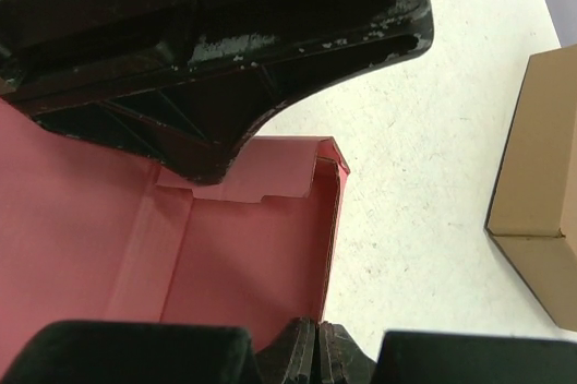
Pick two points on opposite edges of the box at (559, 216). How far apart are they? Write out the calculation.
Actual span: about 28.1 cm
Endpoints: (553, 319), (571, 47)
Apparent span = sqrt((571 - 553)^2 + (319 - 47)^2) = 273 px
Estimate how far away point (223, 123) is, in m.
0.134
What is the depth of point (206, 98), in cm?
12.5
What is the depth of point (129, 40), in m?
0.093
